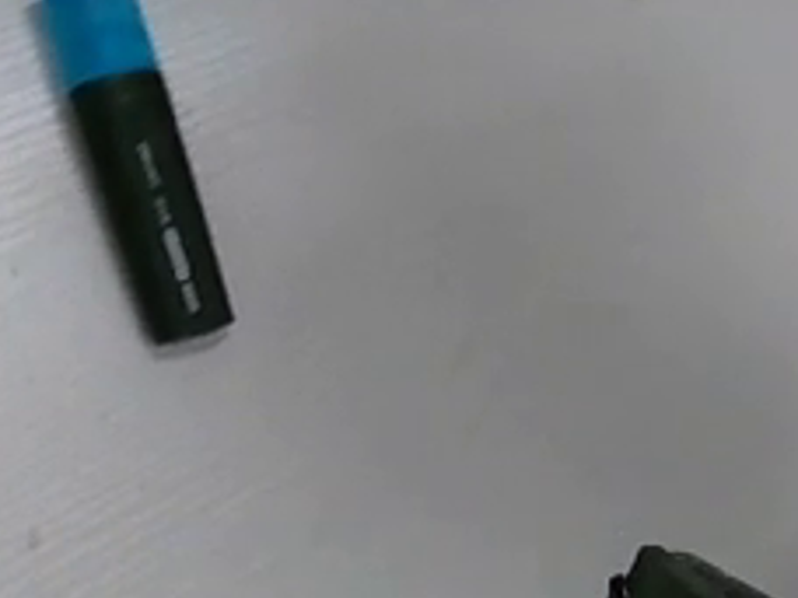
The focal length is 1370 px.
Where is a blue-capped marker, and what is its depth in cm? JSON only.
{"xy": [106, 61], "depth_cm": 36.7}
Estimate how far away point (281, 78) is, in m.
0.403
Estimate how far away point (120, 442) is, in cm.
36.8
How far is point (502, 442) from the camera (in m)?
0.409
